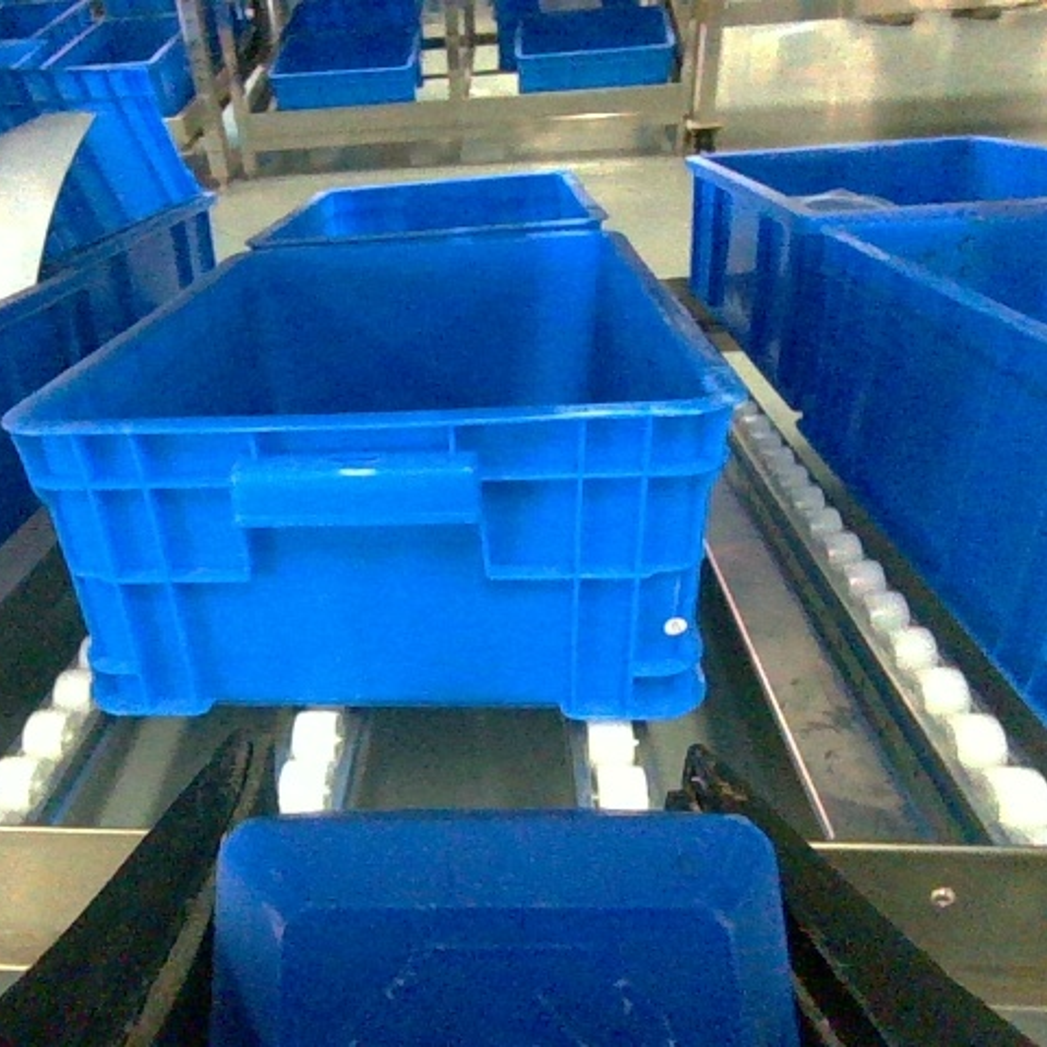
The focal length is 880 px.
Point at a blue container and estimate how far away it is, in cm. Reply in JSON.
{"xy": [557, 925], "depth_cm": 6.0}
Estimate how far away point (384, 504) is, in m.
0.365
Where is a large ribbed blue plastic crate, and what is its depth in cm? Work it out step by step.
Location: (408, 470)
Edges: (31, 475), (714, 475)
Size in the image = 714 - 31 = 683 px
Physical size: about 29.9 cm
Distance = focal length * physical size / size in the image = 880 * 29.9 / 683 = 38.5 cm
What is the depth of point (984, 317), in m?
0.442
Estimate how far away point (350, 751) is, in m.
0.443
